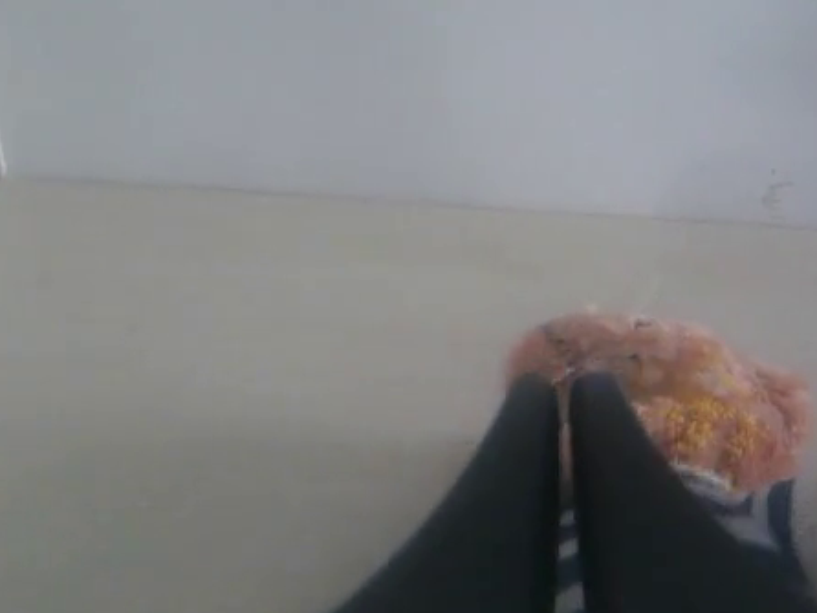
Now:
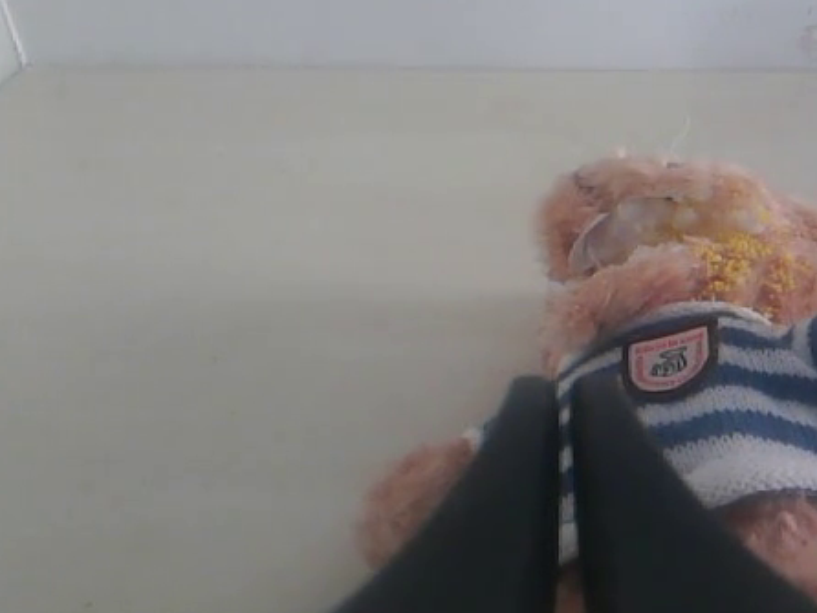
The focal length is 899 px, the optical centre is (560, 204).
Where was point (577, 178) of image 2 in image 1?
[548, 331]
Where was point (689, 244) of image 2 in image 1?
[654, 404]
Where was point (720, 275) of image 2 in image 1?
[683, 437]
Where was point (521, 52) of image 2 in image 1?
[496, 192]
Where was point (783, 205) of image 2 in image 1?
[744, 368]
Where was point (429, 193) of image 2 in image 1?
[399, 328]
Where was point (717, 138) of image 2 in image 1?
[682, 288]
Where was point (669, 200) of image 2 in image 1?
[635, 358]
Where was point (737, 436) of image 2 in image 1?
hidden
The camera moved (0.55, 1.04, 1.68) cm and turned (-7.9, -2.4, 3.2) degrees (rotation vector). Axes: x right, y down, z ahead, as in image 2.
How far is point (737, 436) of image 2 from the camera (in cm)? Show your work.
Same point in image 1: hidden, so can't triangulate
Estimated depth ≈ 23.3 cm
